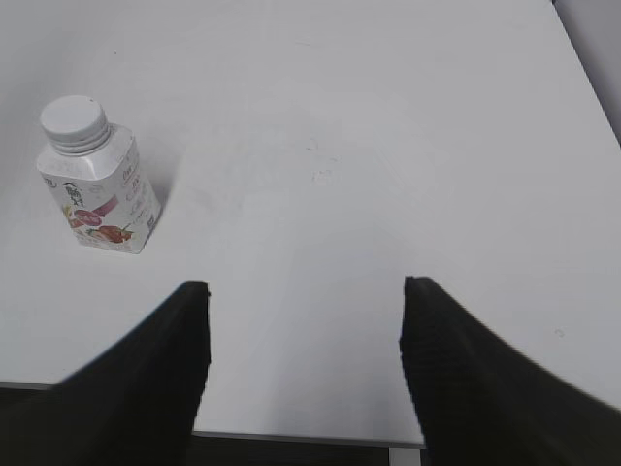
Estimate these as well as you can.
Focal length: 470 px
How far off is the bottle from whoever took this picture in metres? 0.307 m
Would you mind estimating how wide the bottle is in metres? 0.063 m
